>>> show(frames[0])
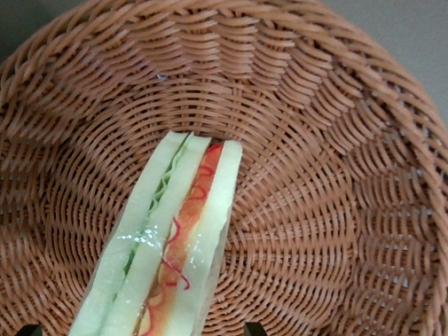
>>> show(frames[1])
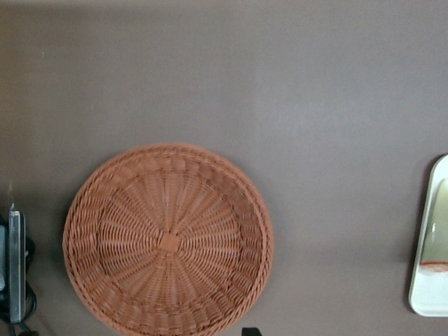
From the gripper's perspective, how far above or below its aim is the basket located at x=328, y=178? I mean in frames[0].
Around 6.8 cm up, I think.
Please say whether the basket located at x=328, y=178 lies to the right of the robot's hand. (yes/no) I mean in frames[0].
yes
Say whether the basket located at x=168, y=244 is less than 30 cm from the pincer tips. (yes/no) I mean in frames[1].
no
